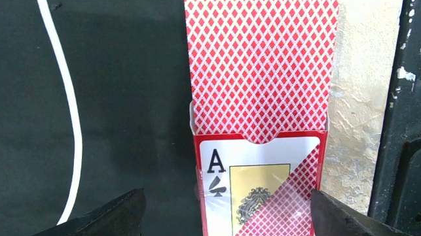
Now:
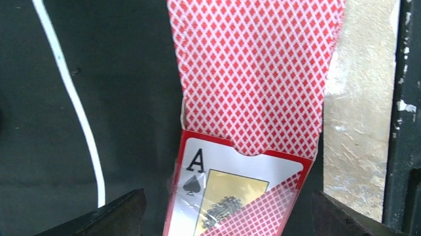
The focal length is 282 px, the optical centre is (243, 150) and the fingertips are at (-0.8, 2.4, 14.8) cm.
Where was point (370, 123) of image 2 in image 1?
[368, 91]
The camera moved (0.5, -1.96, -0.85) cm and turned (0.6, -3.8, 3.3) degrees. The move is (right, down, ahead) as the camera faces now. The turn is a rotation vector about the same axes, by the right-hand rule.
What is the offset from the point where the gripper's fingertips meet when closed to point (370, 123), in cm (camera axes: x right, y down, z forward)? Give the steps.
Match in image 1: (368, 91)
Lens distortion: small
Without the rotation = (368, 91) rotated by (-0.6, 3.8, -3.3) degrees = (387, 84)
Shift in y = 84 − 123 = -39 px
Pixels from centre = 84 − 150 = -66 px
Depth = (focal length × move down − pixels from centre × move ahead) / shift = (282 × (-1.96) − (-66) × (-0.85)) / (-39) = (-552.72 − 56.1) / (-39) = -608.82 / (-39) = 15.6 cm
Right of the camera = (x − centre x) × depth / focal length = (370 − 243) × 15.6 / 282 = 7.0 cm
Down from the camera = (y − centre y) × depth / focal length = (123 − 150) × 15.6 / 282 = -1.5 cm
Offset = (right, down, depth) − fingertips = (7.0, -1.5, 15.6) − (-0.8, 2.4, 14.8) = (7.8, -3.9, 0.8) cm
Between the fingers? no
